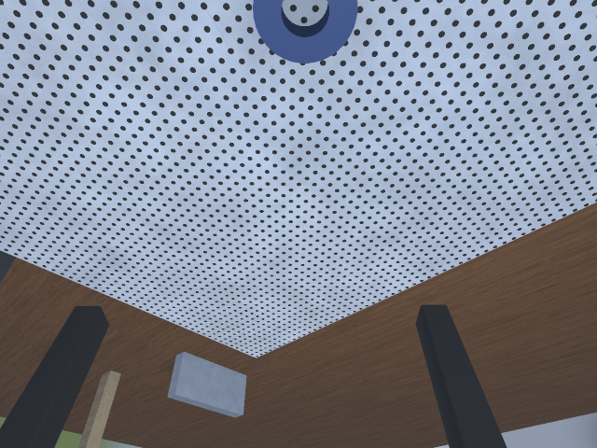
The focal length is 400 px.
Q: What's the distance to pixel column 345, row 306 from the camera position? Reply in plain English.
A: The range from the camera to pixel column 345, row 306 is 22.4 inches.
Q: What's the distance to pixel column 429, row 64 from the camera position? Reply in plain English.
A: The range from the camera to pixel column 429, row 64 is 12.3 inches.
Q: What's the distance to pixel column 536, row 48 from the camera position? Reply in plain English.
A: The range from the camera to pixel column 536, row 48 is 11.9 inches.
